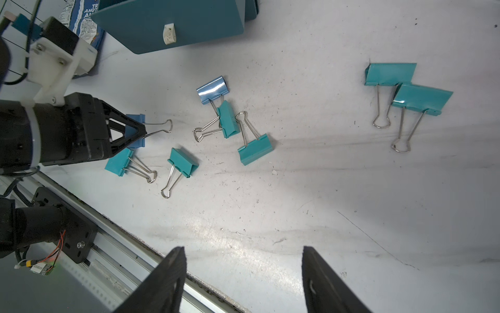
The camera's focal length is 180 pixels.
- How far in front of the end effector tip, along its axis, is the blue binder clip at pixel (426, 100)?
- 16.3 centimeters
- I'd like to know the vertical offset, gripper frame, from my fingers' line to the blue binder clip at pixel (426, 100).
- Up by 4.9 centimeters
- In gripper-forward terms, how far away is the light-blue binder clip at pixel (382, 74) from the tips?
- 19.4 centimeters
- The light-blue binder clip at pixel (382, 74) - right of the hand or not?
- Yes
- quick check: the blue binder clip at pixel (426, 100) left or right of the tool tip
- Right
- Vertically, in the gripper's view, how far is the light-blue binder clip at pixel (382, 74) from the jaws' center line?
- Up by 7.5 centimeters
